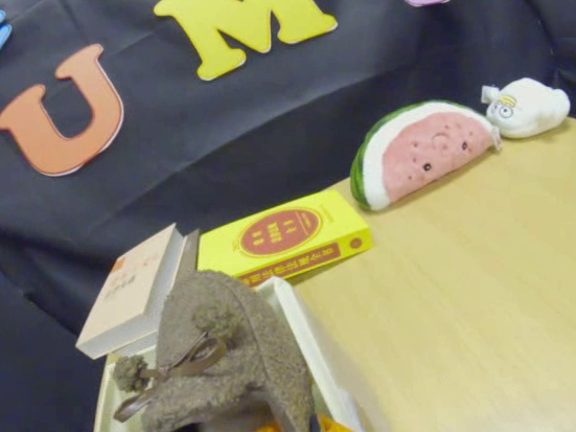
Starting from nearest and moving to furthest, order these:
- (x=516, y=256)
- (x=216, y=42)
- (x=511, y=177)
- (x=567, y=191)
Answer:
(x=516, y=256)
(x=567, y=191)
(x=511, y=177)
(x=216, y=42)

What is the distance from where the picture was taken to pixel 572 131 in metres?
0.546

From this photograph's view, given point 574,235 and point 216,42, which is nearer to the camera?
point 574,235

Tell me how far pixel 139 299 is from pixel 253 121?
515mm

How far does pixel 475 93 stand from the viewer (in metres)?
0.814

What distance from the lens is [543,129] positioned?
508 millimetres

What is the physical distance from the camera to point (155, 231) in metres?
0.825

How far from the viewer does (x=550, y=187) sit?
420 mm

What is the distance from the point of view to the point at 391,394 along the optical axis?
10.31 inches

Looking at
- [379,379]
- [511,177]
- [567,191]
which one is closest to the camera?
[379,379]

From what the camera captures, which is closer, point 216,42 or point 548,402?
point 548,402

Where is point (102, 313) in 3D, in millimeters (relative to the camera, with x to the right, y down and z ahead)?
(-319, 173, 487)

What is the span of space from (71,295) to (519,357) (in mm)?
1081

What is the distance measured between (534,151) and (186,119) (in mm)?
754

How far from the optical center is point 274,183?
0.831 m

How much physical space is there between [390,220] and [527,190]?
9.44 inches

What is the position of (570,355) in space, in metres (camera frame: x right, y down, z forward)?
(0.259, 0.133, 0.199)

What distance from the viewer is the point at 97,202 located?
764 millimetres

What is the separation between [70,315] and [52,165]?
527 mm

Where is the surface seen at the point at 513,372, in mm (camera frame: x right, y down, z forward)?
(203, 153, 219)

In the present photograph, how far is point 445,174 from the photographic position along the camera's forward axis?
0.585m

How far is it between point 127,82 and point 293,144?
0.451 meters

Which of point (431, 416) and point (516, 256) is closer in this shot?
point (431, 416)
